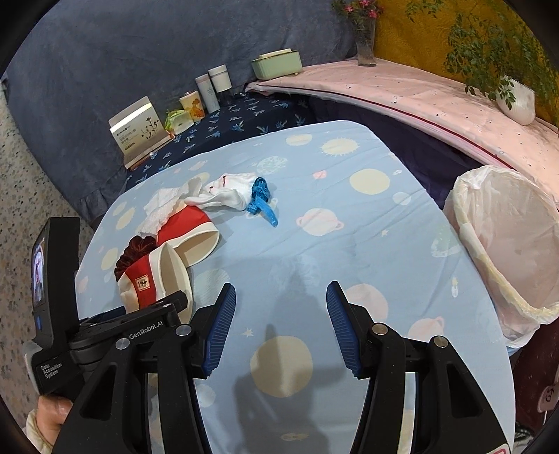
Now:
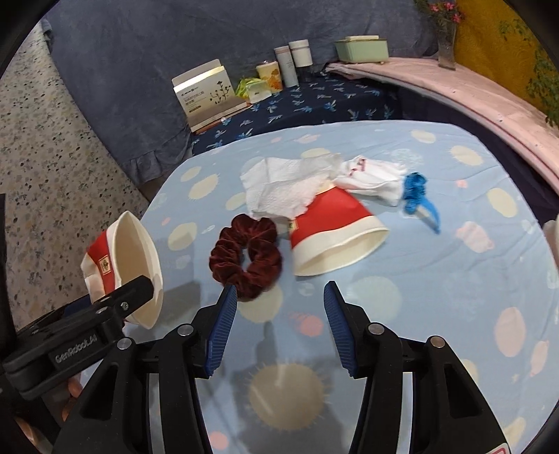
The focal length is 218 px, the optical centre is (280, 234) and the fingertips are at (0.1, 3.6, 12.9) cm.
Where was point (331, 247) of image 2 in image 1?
[169, 253]
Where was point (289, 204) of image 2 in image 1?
[154, 224]
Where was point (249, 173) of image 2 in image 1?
[150, 203]
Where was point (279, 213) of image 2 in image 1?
[148, 232]
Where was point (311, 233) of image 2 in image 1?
[161, 243]
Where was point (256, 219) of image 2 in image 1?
[143, 238]
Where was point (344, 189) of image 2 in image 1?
[195, 205]
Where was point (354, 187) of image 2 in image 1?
[197, 202]
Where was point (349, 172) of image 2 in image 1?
[209, 190]
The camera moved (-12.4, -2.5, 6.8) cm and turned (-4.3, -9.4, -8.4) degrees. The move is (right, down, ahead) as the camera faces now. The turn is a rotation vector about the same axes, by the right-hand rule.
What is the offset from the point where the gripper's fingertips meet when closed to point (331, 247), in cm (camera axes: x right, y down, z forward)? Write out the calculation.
Match in image 1: (169, 253)
Lens distortion: too large to triangulate
Depth by eye ≈ 16.9 cm
Right of the camera = (x - centre x) * depth / focal length = (331 - 280) * 16.9 / 218 = 4.0 cm
Down from the camera = (y - centre y) * depth / focal length = (247 - 234) * 16.9 / 218 = 1.0 cm
Offset = (right, down, depth) - fingertips = (4.0, 1.0, 16.9) - (0.1, 3.6, 12.9) = (3.9, -2.6, 4.0) cm
Would closing now pinch that exact spot? no
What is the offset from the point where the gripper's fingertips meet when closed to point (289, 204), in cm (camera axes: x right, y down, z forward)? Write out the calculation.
Match in image 1: (154, 224)
Lens distortion: too large to triangulate
Depth by eye ≈ 20.1 cm
Right of the camera = (x - centre x) * depth / focal length = (289 - 280) * 20.1 / 218 = 0.8 cm
Down from the camera = (y - centre y) * depth / focal length = (204 - 234) * 20.1 / 218 = -2.8 cm
Offset = (right, down, depth) - fingertips = (0.8, -2.8, 20.1) - (0.1, 3.6, 12.9) = (0.7, -6.4, 7.2) cm
Would closing now pinch that exact spot? no
